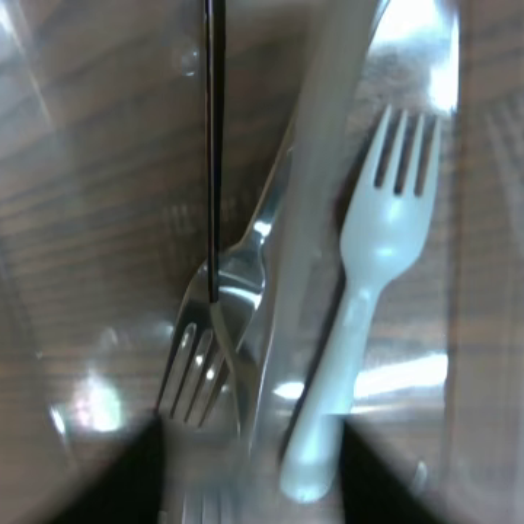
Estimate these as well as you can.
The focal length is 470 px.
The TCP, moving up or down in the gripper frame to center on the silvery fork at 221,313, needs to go 22 millimeters down.
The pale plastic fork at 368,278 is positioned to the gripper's right.
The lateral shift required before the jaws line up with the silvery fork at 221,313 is 11 millimeters left.
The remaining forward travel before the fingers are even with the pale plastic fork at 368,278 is 68 millimeters.
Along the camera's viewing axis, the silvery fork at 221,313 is 176 millimeters out.
